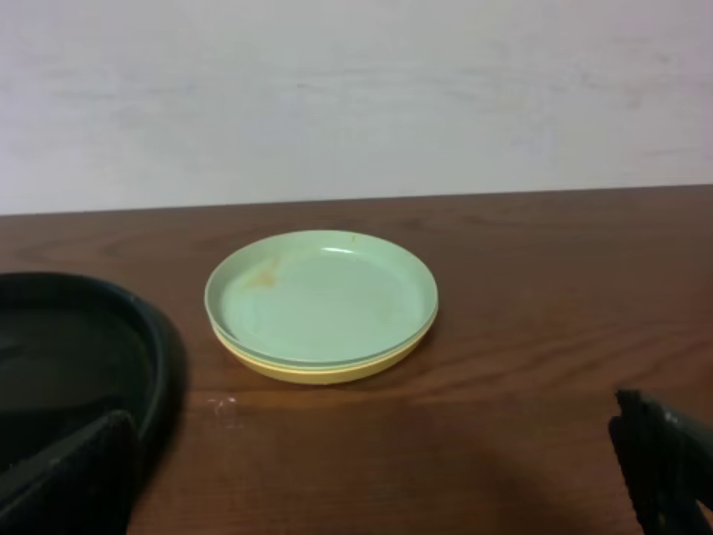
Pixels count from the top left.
Please find the distance between the tray located at x=27, y=357 and the gripper's fingertips. (in cm)
36.7
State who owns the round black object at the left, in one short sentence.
I can't tell who owns it from the photo.
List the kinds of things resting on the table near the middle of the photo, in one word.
Plates
Does reaching the plates located at x=321, y=303 mean moving the hand left or right?
left
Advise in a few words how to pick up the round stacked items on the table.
Grip the rim and keep level.
Checking: how far is the plates located at x=321, y=303 from my camera right now, in cm?
40.6
